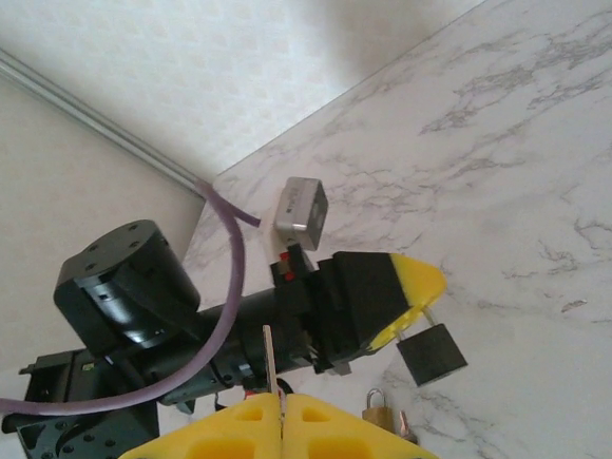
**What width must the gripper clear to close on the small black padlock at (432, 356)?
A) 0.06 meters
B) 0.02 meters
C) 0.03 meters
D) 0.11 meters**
C

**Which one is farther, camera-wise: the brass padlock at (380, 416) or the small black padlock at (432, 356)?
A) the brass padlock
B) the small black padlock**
A

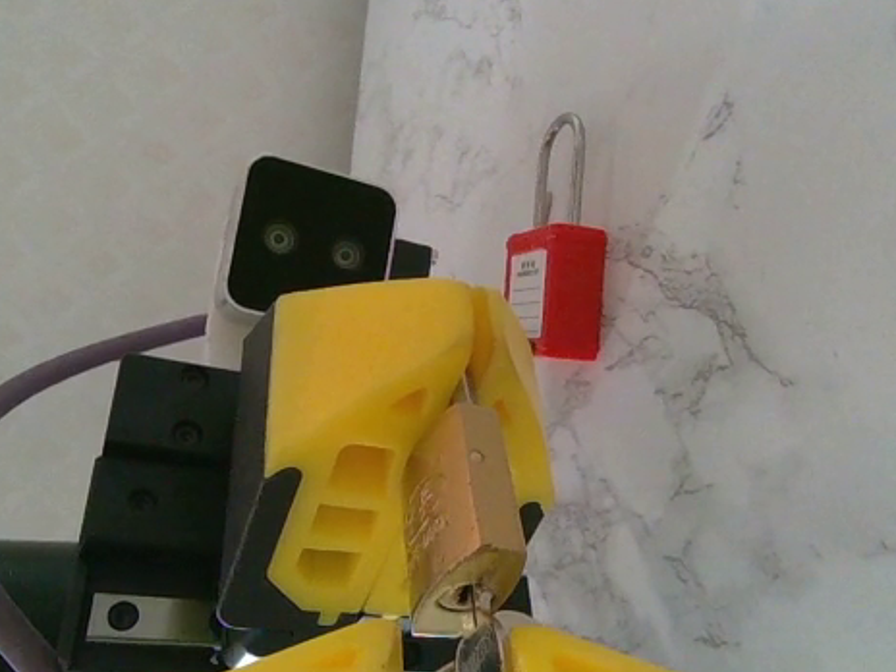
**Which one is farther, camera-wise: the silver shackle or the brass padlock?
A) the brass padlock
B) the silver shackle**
B

